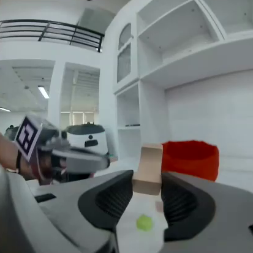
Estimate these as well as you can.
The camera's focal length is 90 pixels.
The image puts point (204,175) at a depth of 12.4cm.
From the look of it, point (197,107) is 38.9cm from the camera.
The camera is separated from point (147,52) by 46.0cm.
The scene depth at point (190,54) is 20.9cm.
Of the two, point (94,136) and point (110,102), the one nearest the camera is point (94,136).
